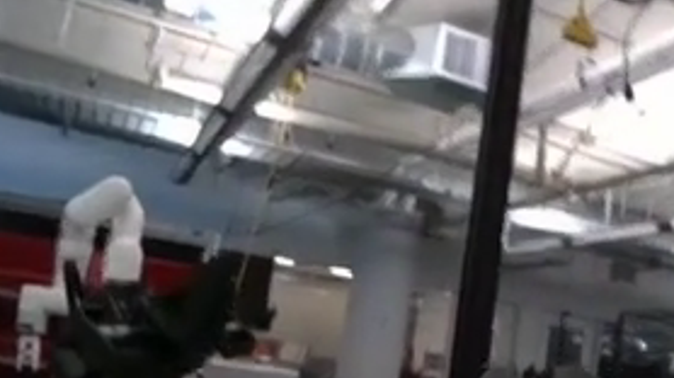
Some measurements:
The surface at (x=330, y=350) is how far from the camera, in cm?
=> Approximately 487.6 centimetres.
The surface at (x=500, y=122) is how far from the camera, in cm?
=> Approximately 88.2 centimetres.
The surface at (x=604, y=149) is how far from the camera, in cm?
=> Approximately 443.2 centimetres.
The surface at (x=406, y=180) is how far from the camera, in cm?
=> Approximately 506.8 centimetres.
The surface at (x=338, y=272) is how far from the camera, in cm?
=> Approximately 496.5 centimetres.
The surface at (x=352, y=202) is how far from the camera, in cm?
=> Approximately 516.0 centimetres.
